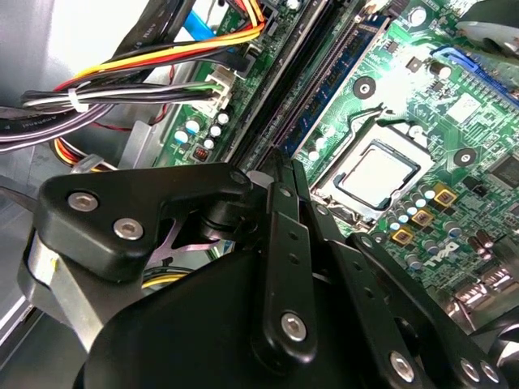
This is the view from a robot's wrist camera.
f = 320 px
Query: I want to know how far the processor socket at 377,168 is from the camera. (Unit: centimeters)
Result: 18.8
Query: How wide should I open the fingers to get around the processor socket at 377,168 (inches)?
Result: 2.2
